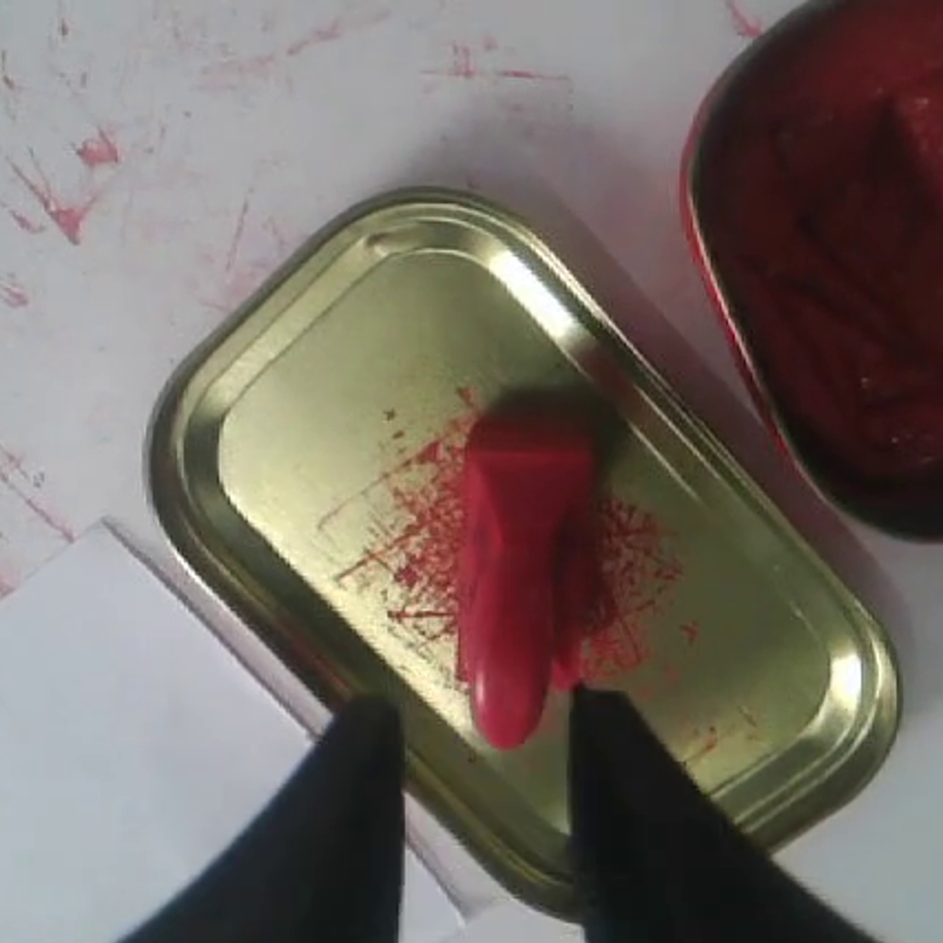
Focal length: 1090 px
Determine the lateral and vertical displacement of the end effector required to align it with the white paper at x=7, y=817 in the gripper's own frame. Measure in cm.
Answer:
left: 9.6 centimeters; down: 7.2 centimeters
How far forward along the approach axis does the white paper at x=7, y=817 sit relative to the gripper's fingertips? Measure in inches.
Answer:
3.4 inches
